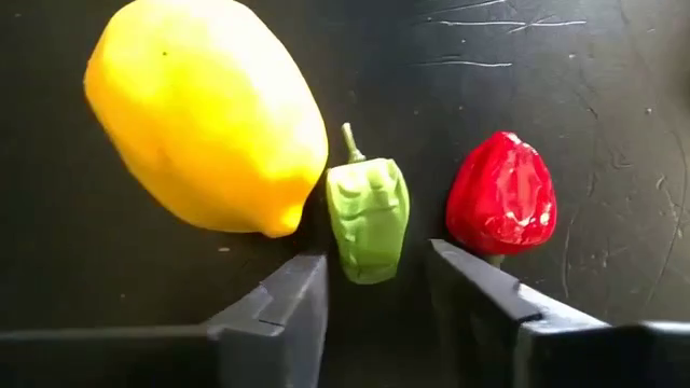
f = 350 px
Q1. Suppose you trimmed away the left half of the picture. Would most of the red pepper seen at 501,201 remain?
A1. yes

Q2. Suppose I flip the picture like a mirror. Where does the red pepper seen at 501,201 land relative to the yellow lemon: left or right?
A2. left

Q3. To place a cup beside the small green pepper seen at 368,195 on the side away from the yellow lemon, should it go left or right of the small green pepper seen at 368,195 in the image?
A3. right

